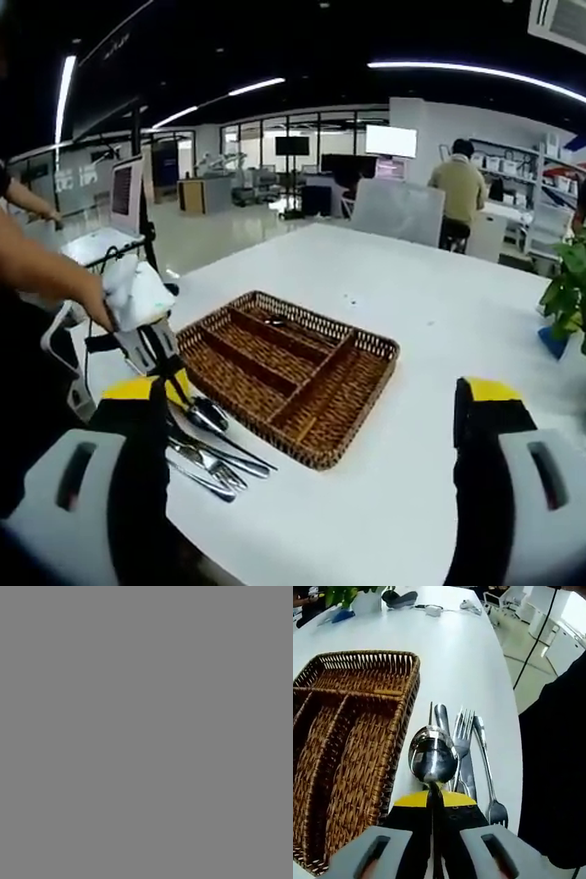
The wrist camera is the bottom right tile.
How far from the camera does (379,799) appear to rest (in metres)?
0.121

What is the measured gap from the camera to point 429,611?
406mm

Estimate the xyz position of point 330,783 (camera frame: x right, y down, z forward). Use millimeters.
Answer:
(-145, 71, 151)

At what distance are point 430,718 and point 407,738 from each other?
0.157ft

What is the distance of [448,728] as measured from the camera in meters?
0.218

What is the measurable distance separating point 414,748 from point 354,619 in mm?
644

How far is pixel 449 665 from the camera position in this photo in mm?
284

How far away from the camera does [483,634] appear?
38.5 centimetres

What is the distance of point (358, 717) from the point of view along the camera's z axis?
201 mm

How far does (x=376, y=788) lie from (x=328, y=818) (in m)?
0.110

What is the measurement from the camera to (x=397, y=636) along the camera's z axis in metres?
0.326

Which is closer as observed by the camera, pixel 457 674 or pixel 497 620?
pixel 457 674

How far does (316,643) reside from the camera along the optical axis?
31.6 centimetres

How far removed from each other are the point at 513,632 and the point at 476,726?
293.8 centimetres

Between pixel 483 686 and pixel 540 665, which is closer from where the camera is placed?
pixel 483 686

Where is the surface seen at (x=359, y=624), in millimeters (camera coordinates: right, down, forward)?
(-282, -393, 369)

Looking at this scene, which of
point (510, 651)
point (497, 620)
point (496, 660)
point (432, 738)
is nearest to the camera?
point (432, 738)

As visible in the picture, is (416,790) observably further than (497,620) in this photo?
No

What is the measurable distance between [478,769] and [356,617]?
0.709 m

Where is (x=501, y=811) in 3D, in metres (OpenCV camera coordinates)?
(0.085, 0.106, 0.165)

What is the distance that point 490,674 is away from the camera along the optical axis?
0.286 m

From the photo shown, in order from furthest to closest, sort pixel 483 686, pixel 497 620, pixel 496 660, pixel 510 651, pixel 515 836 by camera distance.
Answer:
pixel 497 620, pixel 510 651, pixel 496 660, pixel 483 686, pixel 515 836

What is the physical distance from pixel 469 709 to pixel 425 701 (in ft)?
0.240
